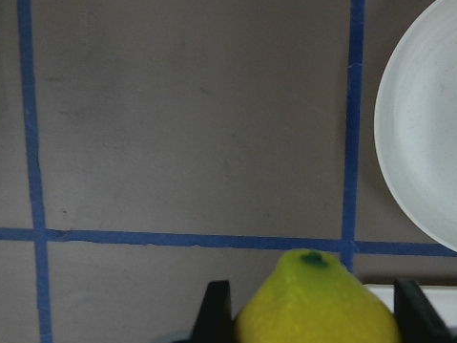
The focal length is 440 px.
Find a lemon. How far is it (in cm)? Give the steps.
Location: (311, 320)
Opposite edges: (240, 310), (389, 310)
Span in the image = 389 - 240 = 149 px
Actual span ≈ 4.6 cm
Depth = focal length * actual span / span in the image = 440 * 4.6 / 149 = 13.6 cm
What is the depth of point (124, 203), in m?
0.34
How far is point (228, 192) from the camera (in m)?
0.33
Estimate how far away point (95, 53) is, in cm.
32.0
